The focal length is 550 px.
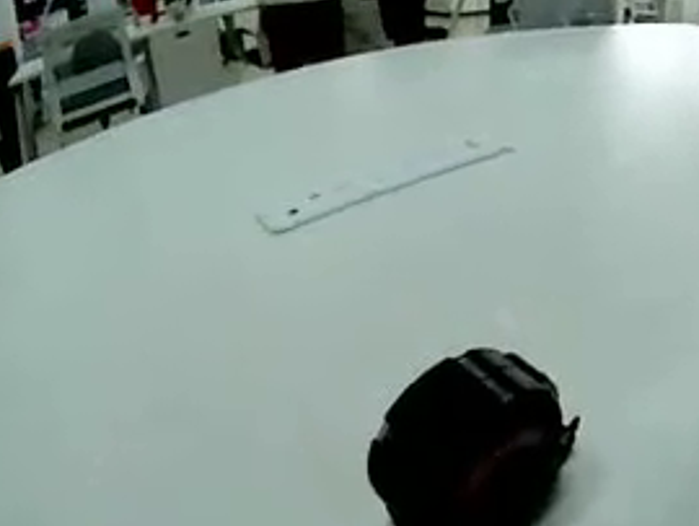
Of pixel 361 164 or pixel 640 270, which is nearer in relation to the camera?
pixel 640 270

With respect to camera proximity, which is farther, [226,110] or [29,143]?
[29,143]

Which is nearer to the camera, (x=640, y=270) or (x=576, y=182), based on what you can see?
(x=640, y=270)

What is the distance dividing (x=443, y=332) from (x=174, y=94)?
9.942 feet

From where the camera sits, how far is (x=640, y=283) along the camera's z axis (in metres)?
0.367

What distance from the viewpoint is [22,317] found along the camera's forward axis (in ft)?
1.461

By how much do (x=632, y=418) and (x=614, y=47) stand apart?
1090 mm

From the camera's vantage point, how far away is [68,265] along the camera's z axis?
509mm

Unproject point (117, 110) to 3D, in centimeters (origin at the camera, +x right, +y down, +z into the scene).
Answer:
(-120.3, -77.3, 256.1)

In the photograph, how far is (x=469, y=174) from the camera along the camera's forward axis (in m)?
0.549

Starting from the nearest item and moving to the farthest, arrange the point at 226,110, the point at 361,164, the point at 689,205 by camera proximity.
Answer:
the point at 689,205, the point at 361,164, the point at 226,110

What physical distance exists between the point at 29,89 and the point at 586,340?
3.388 meters

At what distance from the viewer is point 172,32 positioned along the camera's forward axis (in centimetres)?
283.1

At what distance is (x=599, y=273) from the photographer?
1.259 ft

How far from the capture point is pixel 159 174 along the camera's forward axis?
66.4 cm

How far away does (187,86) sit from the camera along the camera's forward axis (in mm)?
3015

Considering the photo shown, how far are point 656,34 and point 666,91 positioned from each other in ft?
2.202

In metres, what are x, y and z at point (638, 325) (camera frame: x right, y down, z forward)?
(0.191, 0.040, 0.329)

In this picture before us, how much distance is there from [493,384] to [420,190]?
0.348 m

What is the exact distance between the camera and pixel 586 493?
0.235 meters

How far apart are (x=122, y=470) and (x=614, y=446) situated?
0.280 m

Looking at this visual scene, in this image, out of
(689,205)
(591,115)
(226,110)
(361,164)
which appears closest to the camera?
(689,205)

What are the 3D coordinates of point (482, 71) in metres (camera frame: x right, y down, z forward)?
(0.219, -0.339, 0.905)
